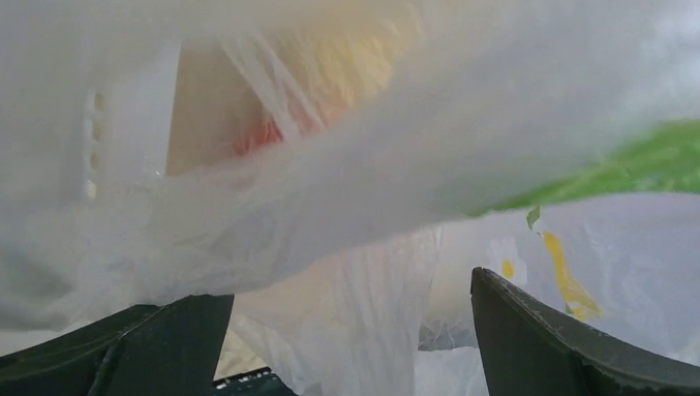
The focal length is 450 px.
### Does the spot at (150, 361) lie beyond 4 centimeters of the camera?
Yes.

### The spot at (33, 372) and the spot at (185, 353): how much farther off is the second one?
Around 4.5 centimeters.

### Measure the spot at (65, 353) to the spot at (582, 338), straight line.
Around 9.5 centimeters.

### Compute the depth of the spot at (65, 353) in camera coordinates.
Around 7.9 centimeters.

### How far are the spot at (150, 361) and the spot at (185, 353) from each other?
Around 1.7 centimeters.

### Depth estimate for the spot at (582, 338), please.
Around 8.5 centimeters.

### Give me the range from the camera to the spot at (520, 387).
Around 9.8 centimeters.

